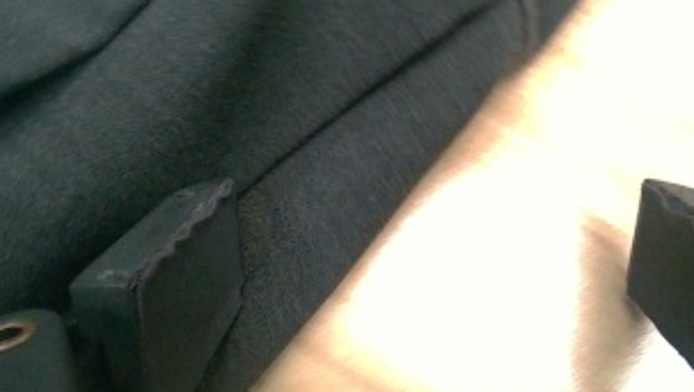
* **range to the surface at 232,255:** 3 inches
* **the surface at 255,269 distance to camera:** 4 inches
* **the surface at 154,159 depth value:** 4 inches
* **the surface at 509,287 depth value:** 4 inches
* **the surface at 230,225 or the surface at 553,131 farther away:** the surface at 553,131
